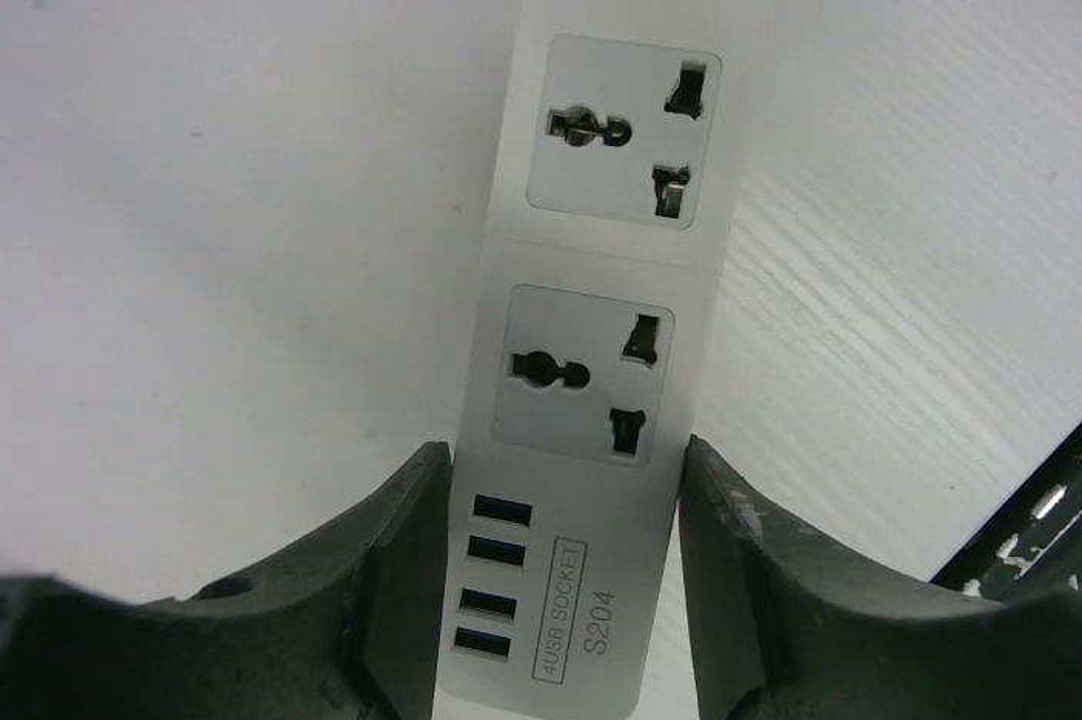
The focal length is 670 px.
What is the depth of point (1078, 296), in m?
0.18
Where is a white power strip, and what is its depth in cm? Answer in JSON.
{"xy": [627, 88], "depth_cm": 12.9}
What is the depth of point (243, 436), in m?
0.20
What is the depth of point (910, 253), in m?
0.18
